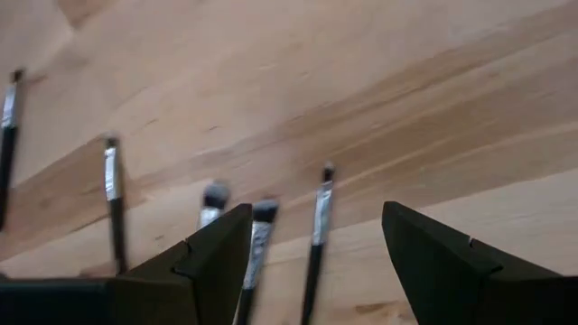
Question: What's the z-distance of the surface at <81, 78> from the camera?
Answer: 14.8 cm

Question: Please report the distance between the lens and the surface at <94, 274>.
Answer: 21.4 cm

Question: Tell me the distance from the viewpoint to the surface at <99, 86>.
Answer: 14.6 cm

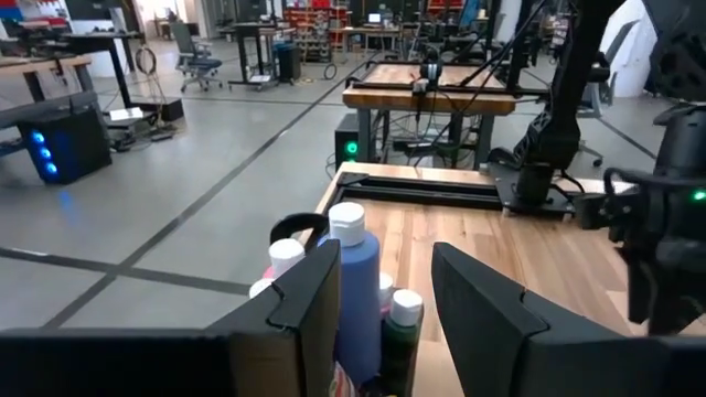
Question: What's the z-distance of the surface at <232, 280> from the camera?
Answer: 176.7 cm

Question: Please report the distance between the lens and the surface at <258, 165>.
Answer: 303.9 cm

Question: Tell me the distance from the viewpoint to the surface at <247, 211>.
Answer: 237.9 cm

